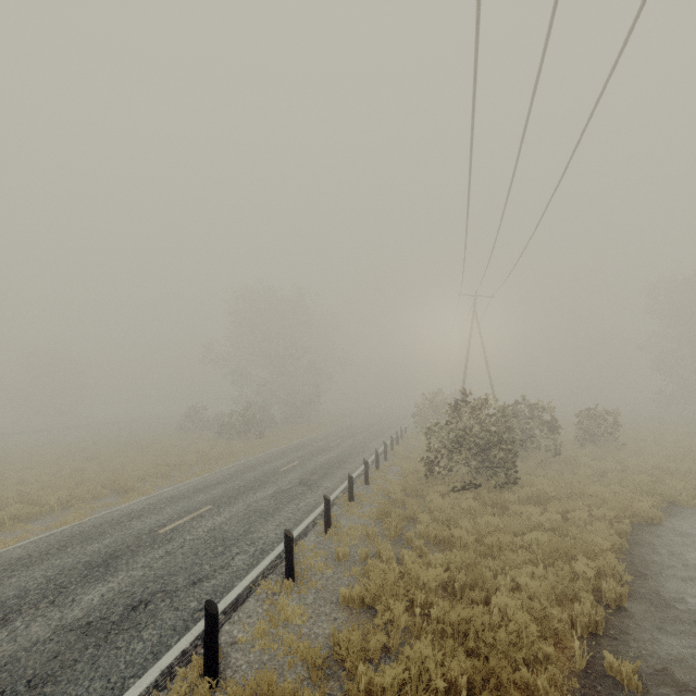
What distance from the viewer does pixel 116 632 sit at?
18.5 feet

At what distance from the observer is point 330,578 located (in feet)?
24.5

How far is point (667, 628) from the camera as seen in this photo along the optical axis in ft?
19.5

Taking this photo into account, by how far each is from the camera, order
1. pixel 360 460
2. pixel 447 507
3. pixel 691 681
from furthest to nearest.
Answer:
pixel 360 460, pixel 447 507, pixel 691 681

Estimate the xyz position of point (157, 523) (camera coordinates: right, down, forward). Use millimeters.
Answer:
(-5639, 5189, 10281)

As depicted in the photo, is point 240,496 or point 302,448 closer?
point 240,496

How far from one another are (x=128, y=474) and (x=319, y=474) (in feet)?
32.5

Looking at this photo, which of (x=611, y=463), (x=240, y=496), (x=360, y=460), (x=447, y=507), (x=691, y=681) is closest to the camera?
(x=691, y=681)

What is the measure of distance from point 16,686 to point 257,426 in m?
25.9

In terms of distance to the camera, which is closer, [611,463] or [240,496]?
[240,496]

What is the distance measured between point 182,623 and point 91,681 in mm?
1343

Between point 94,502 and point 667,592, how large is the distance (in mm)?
17617

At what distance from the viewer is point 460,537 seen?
9.27 m

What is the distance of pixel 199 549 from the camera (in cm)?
848

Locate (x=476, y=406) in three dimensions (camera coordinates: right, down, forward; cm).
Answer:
(491, 222, 1326)

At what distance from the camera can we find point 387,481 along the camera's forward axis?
14.8 metres

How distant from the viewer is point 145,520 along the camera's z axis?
1062cm

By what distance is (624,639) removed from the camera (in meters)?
5.67

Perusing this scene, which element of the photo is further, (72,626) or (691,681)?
(72,626)
